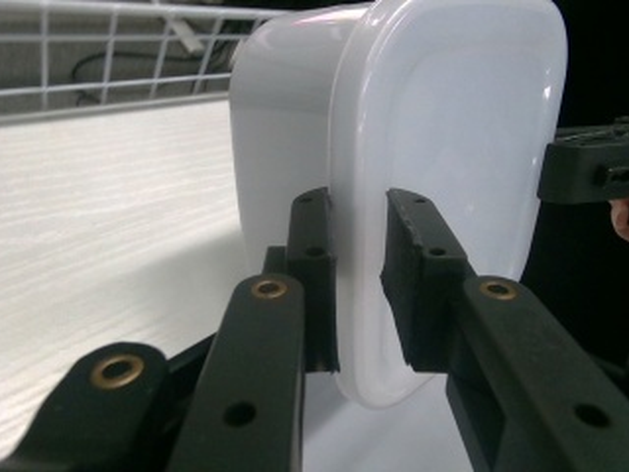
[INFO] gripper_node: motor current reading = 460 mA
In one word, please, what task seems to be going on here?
Grasping
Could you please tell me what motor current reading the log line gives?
460 mA
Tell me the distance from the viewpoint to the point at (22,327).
31 cm
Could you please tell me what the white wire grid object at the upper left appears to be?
It appears to be a wire basket or rack.
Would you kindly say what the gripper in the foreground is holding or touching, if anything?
It is gripping the rim of a white plastic container.
